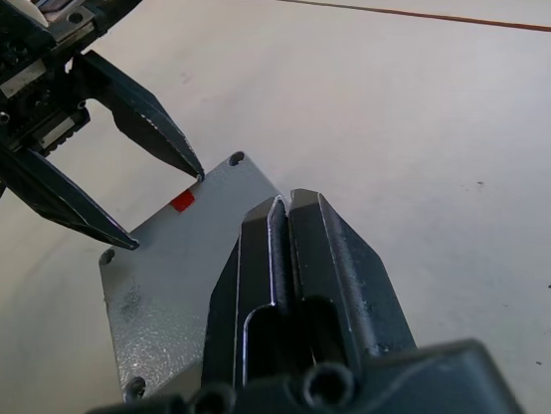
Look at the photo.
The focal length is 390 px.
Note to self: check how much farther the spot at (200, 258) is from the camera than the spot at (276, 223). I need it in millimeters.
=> Roughly 46 mm.
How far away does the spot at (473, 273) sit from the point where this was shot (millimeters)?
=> Maybe 147 mm.
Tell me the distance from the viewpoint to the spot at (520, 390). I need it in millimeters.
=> The spot at (520, 390) sits about 121 mm away.
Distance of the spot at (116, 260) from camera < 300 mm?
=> Yes.
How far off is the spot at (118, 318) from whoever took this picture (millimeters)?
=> Roughly 133 mm from the viewpoint.
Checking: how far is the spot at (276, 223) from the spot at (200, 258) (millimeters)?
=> Best guess: 54 mm.
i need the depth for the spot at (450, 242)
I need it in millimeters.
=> It's about 157 mm away.
